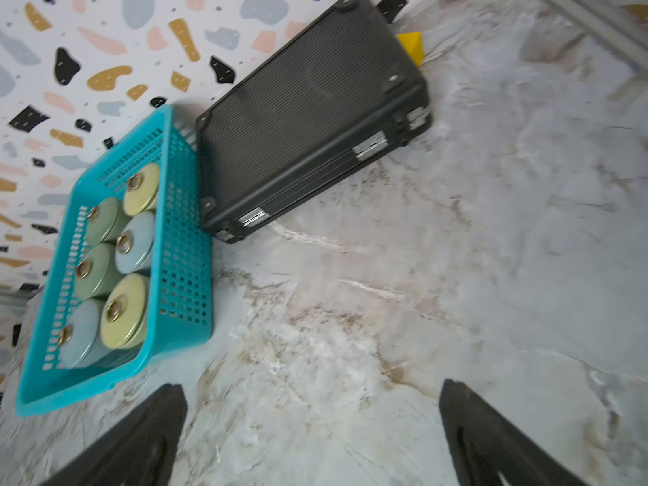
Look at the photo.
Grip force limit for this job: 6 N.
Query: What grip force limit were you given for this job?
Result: 6 N.
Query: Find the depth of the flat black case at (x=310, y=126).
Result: Depth: 30.1 centimeters.
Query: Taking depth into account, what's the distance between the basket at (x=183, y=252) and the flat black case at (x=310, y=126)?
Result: It's about 21.0 centimeters.
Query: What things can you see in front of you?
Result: A basket, round-lidded containers, a latched case, a small yellow object, a marbled surface and a patterned wall.
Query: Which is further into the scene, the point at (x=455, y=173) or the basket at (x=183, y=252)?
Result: I think the basket at (x=183, y=252).
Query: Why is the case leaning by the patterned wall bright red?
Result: It isn't red; the case is black.
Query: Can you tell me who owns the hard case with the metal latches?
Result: I can't tell from the photo.
